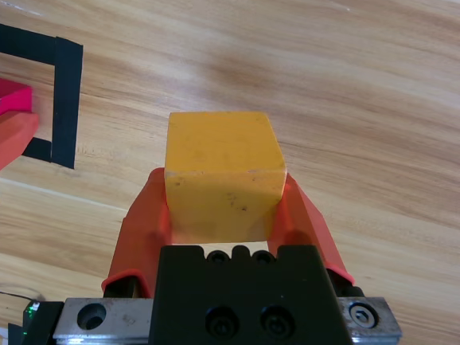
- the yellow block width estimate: 4.2 cm
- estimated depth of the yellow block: 10.9 cm
